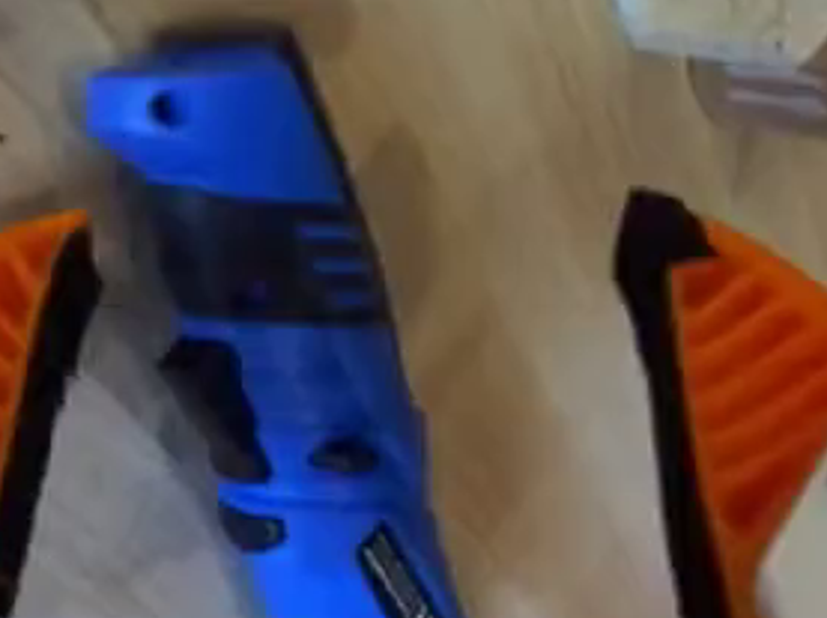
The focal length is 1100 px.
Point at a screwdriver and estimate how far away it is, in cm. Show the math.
Position in the image: (267, 395)
Opposite edges: (210, 440), (404, 380)
Size in the image = √((404 − 210)² + (440 − 380)²) = 203 px
True size ≈ 4.4 cm
Depth = focal length × true size / size in the image = 1100 × 4.4 / 203 = 23.8 cm
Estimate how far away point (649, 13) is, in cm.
33.7
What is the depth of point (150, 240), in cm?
24.6
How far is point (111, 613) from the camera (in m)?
0.259
